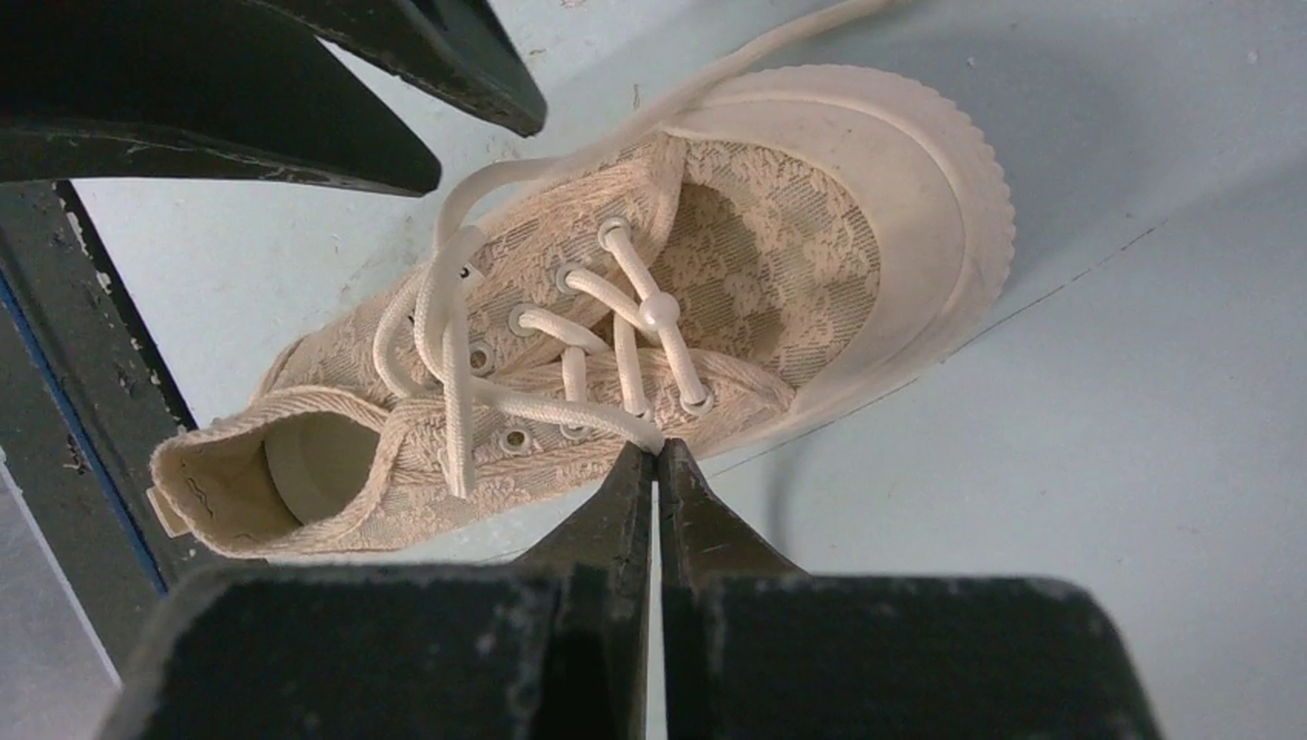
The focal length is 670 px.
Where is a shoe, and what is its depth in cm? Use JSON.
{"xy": [732, 269], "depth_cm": 17.3}
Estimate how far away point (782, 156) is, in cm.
15.4
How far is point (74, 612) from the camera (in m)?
0.340
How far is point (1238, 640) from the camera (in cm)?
18.9
